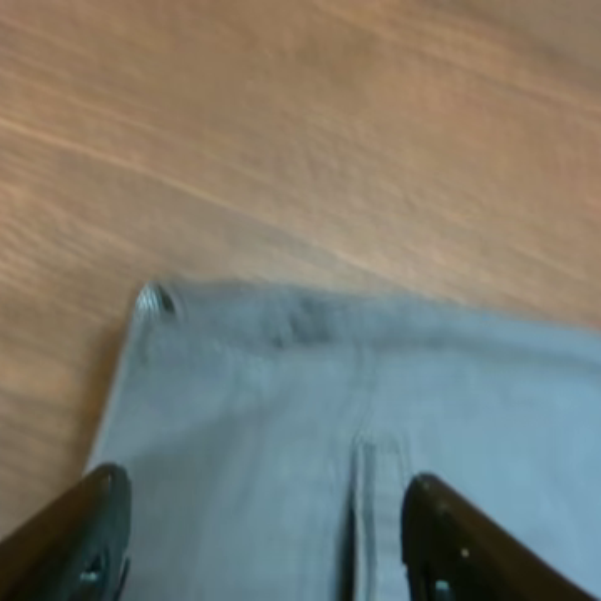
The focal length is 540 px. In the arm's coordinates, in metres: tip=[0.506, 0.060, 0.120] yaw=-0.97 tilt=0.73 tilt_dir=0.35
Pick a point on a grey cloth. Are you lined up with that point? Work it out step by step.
Grey cloth: pixel (296, 394)
Going straight down, the gripper lands at: (197, 463)
Gap right in the picture ≈ 0.039 m
Gap up in the picture ≈ 0.028 m
Picture right, in the arm's axes = (cos(yaw), sin(yaw)) = (cos(-0.97), sin(-0.97)) = (0.565, -0.825)
Picture up, in the arm's axes = (-sin(yaw), cos(yaw)) = (0.825, 0.565)
Move = gap right * picture right + gap up * picture up = 0.039 * (0.565, -0.825) + 0.028 * (0.825, 0.565) = (0.045, -0.016) m
Goal = tip + move = (0.506, 0.060) + (0.045, -0.016) = (0.551, 0.044) m
Length of the move = sqrt(0.045^2 + (-0.016)^2) = 0.048 m
Lined up (within 0.02 m)? 0.048 >= 0.02, so no
